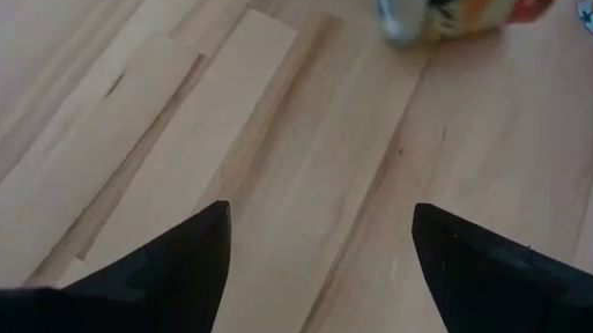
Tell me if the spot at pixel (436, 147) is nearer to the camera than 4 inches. no
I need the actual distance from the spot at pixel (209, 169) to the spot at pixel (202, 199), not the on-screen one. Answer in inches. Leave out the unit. 0.8
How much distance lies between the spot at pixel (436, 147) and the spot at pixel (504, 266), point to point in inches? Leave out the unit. 8.0
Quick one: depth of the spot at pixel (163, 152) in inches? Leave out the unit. 9.7
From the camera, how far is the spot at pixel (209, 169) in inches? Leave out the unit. 9.7
